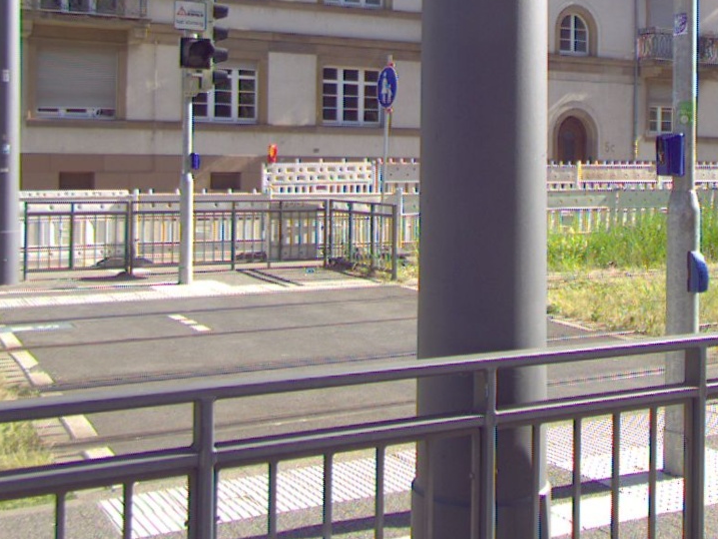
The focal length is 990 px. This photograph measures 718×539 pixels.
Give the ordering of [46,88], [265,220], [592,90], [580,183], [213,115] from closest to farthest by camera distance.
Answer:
[265,220], [580,183], [46,88], [213,115], [592,90]

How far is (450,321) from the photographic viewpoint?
913cm

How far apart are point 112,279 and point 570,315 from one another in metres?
5.74

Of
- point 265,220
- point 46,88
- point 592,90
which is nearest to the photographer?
point 265,220

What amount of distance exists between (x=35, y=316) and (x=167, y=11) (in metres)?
4.21

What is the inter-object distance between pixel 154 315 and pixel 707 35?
26.6m

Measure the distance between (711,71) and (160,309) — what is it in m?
27.3

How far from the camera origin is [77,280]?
1222 centimetres

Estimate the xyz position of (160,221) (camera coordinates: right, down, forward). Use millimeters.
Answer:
(-3028, -733, 15547)

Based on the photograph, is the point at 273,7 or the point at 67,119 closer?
the point at 67,119

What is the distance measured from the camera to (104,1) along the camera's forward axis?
2453cm

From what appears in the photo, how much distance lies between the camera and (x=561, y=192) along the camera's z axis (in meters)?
16.6

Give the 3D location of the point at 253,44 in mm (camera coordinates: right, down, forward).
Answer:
(-2707, -5623, 25501)

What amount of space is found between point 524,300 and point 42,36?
16910 millimetres

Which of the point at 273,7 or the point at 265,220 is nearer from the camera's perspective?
the point at 265,220

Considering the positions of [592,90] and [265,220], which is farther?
[592,90]

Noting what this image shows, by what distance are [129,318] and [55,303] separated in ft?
4.40

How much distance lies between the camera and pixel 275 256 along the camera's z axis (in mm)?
14999

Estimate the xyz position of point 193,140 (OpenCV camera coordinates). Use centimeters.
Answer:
(-414, -314, 2514)

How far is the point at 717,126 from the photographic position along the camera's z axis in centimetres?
3274

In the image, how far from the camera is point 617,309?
9.52m

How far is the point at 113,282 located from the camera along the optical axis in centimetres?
1195

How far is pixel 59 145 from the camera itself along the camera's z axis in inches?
940
